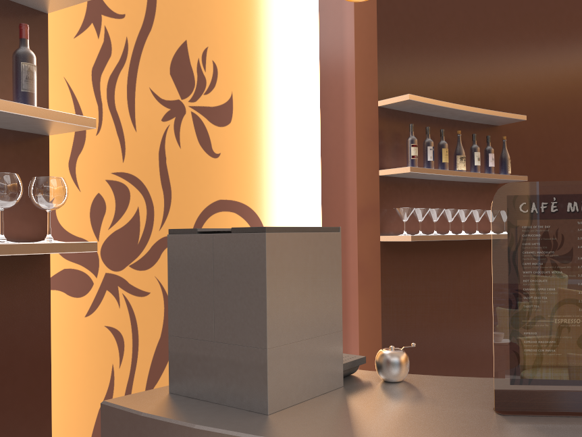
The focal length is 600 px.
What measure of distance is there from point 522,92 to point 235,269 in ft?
13.9

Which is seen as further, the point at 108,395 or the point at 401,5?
the point at 401,5

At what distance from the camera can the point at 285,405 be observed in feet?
3.65

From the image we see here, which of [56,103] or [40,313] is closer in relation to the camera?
[40,313]

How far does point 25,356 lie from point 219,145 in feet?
6.73

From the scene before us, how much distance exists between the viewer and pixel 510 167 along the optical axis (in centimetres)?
442

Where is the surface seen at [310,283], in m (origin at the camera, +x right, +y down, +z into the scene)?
(0.04, 0.13, 1.19)

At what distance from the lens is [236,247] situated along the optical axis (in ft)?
3.69

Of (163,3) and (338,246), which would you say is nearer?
(338,246)

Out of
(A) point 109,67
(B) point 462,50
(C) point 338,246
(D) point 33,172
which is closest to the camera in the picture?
(C) point 338,246

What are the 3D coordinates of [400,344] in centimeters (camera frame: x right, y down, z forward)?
(72, 83, 393)

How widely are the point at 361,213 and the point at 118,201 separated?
1562 millimetres

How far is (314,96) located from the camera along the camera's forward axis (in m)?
4.58

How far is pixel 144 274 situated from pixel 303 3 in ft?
7.89

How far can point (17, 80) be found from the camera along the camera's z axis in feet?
6.38

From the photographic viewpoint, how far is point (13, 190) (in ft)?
6.13

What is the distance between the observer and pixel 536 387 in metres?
1.06

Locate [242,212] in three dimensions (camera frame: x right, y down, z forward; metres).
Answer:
(-0.32, -0.04, 3.97)

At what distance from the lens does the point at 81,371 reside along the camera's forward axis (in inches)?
122

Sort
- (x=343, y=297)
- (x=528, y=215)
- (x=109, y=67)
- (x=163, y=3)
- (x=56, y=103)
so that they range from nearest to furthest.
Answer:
1. (x=528, y=215)
2. (x=56, y=103)
3. (x=109, y=67)
4. (x=163, y=3)
5. (x=343, y=297)

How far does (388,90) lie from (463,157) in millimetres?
726

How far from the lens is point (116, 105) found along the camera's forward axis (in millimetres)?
3297

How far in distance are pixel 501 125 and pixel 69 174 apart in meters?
3.20
